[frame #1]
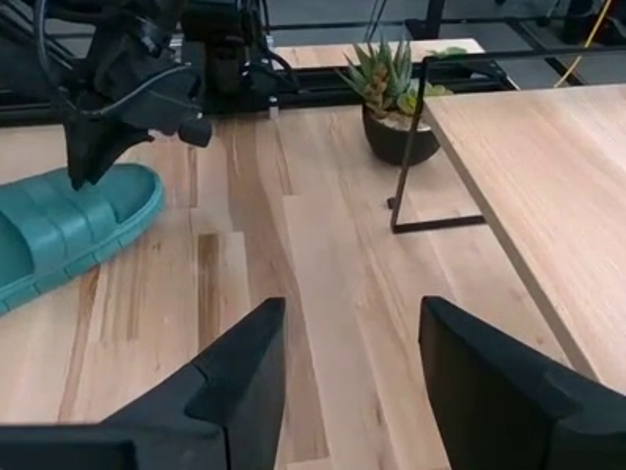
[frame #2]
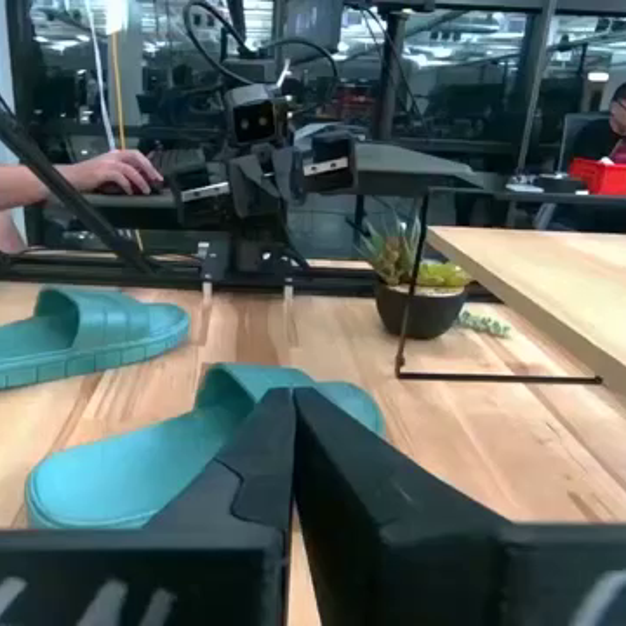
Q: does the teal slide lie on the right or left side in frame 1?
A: Left
